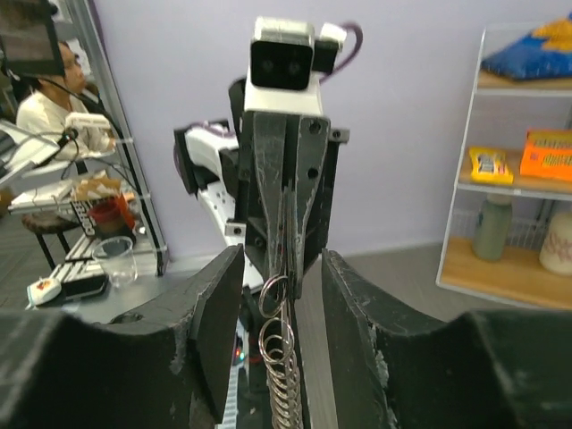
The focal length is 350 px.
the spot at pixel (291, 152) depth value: 9 in
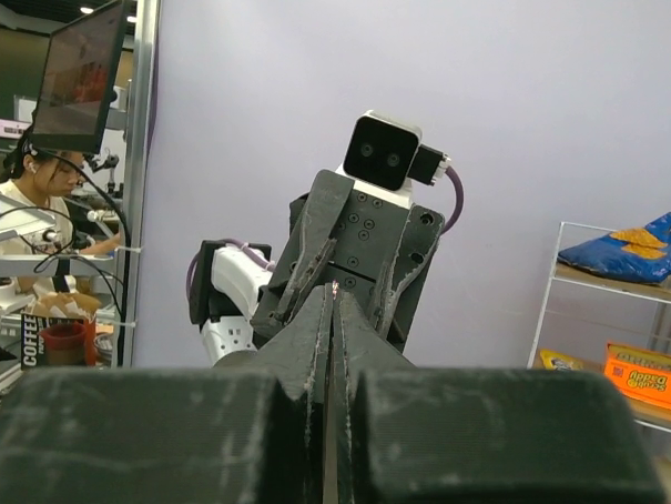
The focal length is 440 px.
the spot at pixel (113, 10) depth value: 23 in
